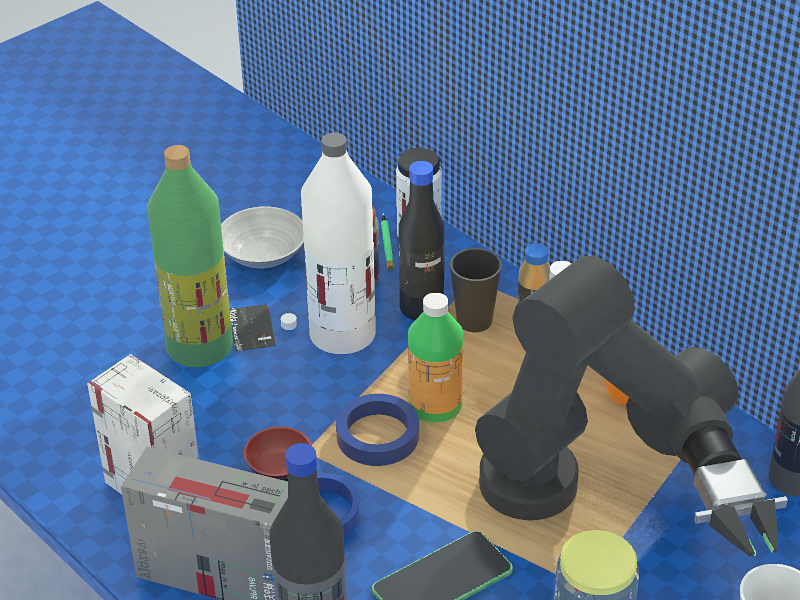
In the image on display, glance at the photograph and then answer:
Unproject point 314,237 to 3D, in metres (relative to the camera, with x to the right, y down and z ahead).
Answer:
(-0.106, -0.078, 2.096)

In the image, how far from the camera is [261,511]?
1798mm

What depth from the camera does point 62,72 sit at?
273.3 cm

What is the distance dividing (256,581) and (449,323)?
0.399m

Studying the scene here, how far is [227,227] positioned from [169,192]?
338 millimetres

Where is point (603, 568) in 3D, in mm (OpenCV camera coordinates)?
(216, 285, 1788)

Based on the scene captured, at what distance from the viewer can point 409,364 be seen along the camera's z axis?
2.080m

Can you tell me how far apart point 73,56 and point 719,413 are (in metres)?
1.352

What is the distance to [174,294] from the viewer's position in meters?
2.118

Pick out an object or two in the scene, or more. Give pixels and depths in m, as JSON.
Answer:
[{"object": "phone", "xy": [447, 572], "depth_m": 1.916}, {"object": "jar", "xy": [597, 568], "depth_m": 1.788}]

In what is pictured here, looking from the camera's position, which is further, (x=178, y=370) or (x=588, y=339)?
(x=178, y=370)

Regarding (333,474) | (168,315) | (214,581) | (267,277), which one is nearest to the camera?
(214,581)

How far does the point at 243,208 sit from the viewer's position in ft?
8.044

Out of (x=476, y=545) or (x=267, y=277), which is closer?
(x=476, y=545)

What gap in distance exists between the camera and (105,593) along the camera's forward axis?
1923mm

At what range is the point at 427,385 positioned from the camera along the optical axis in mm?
2072

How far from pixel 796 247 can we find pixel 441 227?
528mm

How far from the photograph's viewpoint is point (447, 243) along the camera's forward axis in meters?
2.384
